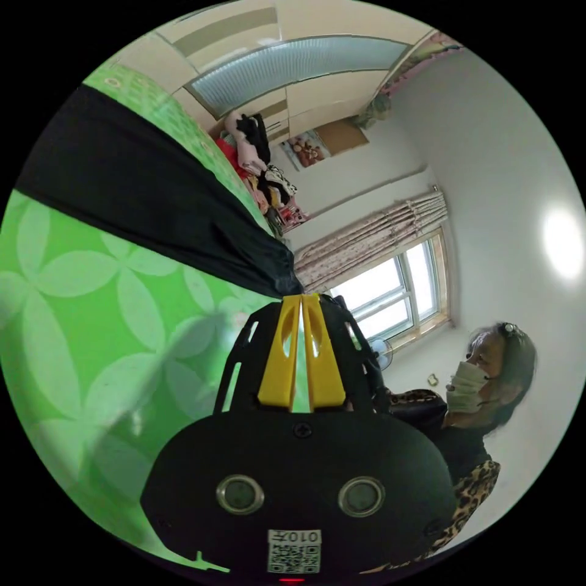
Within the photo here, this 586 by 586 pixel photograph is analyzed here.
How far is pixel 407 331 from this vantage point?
2846 millimetres

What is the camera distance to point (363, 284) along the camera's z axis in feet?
8.585

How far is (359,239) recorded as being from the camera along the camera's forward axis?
5.914 feet

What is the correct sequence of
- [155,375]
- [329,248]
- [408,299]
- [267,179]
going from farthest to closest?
[408,299] > [329,248] > [267,179] > [155,375]

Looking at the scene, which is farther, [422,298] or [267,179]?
[422,298]

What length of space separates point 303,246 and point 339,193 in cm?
82.6

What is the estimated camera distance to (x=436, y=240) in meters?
2.027

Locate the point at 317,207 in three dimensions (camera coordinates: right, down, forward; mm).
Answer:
(277, -1130, 1937)

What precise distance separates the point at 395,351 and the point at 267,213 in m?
3.124

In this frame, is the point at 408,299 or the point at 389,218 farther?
the point at 408,299

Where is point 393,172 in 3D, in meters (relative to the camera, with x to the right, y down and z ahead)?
(1.288, -1.653, 1.654)

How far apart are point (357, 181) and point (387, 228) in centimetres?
70.9

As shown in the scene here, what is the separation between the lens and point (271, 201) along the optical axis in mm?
1531

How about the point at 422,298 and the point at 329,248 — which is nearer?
the point at 329,248

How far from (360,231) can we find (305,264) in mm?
750

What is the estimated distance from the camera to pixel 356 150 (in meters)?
1.572

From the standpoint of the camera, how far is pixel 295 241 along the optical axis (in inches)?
79.51

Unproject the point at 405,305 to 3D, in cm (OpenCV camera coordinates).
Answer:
(201.2, 12.7, 274.3)

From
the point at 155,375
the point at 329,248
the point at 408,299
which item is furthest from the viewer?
the point at 408,299

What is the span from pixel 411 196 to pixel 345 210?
96.5cm

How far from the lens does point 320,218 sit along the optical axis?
191.9cm

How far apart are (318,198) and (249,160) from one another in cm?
124.8

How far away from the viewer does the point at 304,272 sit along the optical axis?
1961mm
